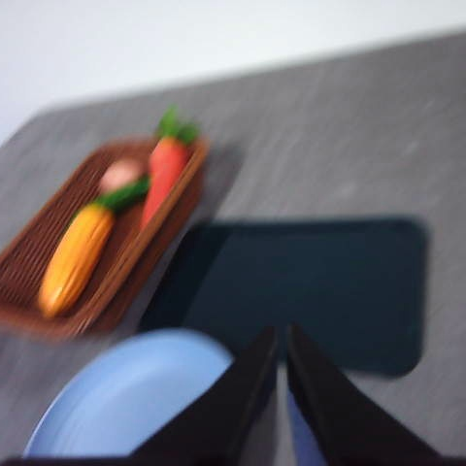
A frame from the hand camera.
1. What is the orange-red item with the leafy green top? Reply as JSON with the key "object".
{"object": "carrot"}
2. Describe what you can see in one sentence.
On a grey surface, there's a brown basket holding toy-like vegetables, a dark rectangular tray or mat, and a pale blue plate, with my black gripper fingers in the foreground.
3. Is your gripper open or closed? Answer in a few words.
Closed, or nearly closed.
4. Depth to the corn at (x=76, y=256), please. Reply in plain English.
Depth: 48.1 centimetres.
